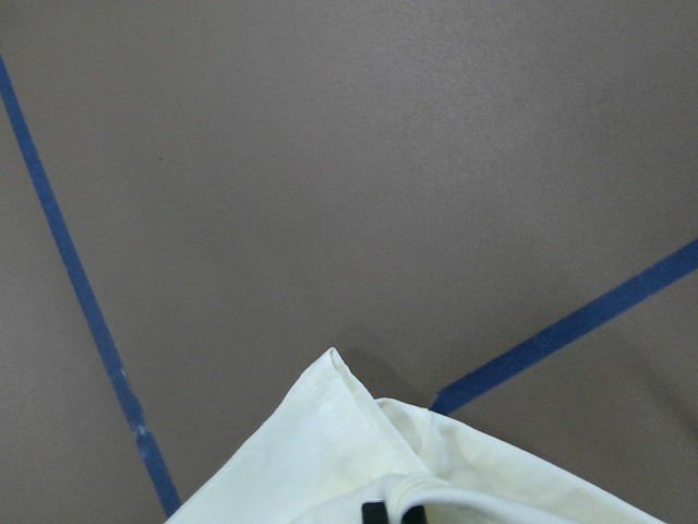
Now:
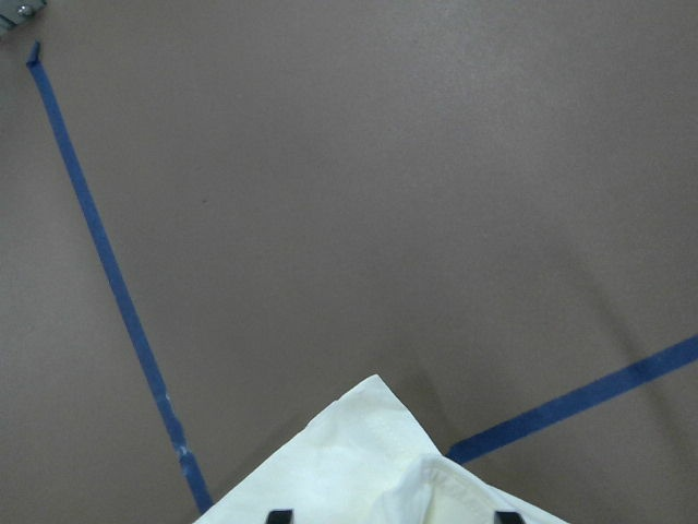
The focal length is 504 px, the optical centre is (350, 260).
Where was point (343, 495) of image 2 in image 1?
[318, 452]
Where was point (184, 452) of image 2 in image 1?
[142, 432]
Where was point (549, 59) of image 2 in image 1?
out of view
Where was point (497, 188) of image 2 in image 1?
[469, 111]
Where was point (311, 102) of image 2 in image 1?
[270, 49]
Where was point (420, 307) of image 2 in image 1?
[395, 243]
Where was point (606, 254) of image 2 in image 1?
[592, 165]
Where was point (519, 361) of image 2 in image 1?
[508, 290]
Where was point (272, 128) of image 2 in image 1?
[230, 79]
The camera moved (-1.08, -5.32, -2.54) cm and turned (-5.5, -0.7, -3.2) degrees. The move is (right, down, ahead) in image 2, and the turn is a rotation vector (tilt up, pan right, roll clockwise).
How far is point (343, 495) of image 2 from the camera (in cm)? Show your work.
In image 1: (318, 452)
Lens distortion: small
Corrected for the turn = (318, 452) rotated by (5.5, 0.7, 3.2) degrees = (316, 396)
Disparity in y = 396 − 495 = -99 px
Pixels from centre = 396 − 260 = 136 px
Depth = (focal length × move down − pixels from centre × move ahead) / disparity = (504 × (-5.32) − 136 × (-2.54)) / (-99) = (-2681.28 − (-345.44)) / (-99) = -2335.84 / (-99) = 23.6 cm
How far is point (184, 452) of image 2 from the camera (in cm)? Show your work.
In image 1: (142, 432)
Lens distortion: small
Corrected for the turn = (142, 432) rotated by (5.5, 0.7, 3.2) degrees = (147, 368)
Disparity in y = 368 − 452 = -84 px
Pixels from centre = 368 − 260 = 108 px
Depth = (focal length × move down − pixels from centre × move ahead) / disparity = (504 × (-5.32) − 108 × (-2.54)) / (-84) = (-2681.28 − (-274.32)) / (-84) = -2406.96 / (-84) = 28.7 cm
